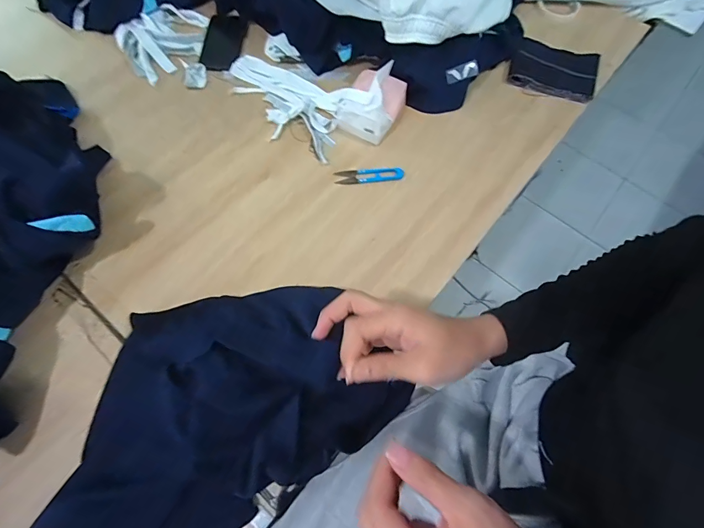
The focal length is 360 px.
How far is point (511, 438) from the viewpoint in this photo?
408 mm

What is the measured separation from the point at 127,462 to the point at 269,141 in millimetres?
527

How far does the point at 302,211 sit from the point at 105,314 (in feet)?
1.093

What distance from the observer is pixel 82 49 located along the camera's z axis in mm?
753

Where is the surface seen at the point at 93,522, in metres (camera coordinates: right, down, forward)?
(-0.276, 0.275, 0.385)

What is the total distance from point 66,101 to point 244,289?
1.709 ft

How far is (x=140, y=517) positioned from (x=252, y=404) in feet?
0.538

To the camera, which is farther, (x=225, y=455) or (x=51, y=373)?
(x=51, y=373)

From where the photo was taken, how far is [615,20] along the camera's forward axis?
0.842 metres

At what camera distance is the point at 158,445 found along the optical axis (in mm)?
420

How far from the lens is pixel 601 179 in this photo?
1642 millimetres

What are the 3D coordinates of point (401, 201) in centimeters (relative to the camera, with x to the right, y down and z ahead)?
(8.8, -11.2, 64.3)

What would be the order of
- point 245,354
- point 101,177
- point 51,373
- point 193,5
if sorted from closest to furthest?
point 245,354
point 51,373
point 101,177
point 193,5

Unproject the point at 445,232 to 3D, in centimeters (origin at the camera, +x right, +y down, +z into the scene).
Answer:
(16.3, -5.5, 63.2)

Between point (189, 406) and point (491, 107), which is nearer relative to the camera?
point (189, 406)

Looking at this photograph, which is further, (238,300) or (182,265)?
(182,265)

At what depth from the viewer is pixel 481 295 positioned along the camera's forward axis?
143.4 centimetres

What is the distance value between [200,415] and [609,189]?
73.82 inches

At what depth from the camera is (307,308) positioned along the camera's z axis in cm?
46.6

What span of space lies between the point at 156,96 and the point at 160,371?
1.799 feet

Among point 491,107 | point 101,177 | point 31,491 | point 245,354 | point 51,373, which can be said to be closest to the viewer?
point 245,354

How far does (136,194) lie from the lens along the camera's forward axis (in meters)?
0.605

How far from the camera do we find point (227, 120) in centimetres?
68.5
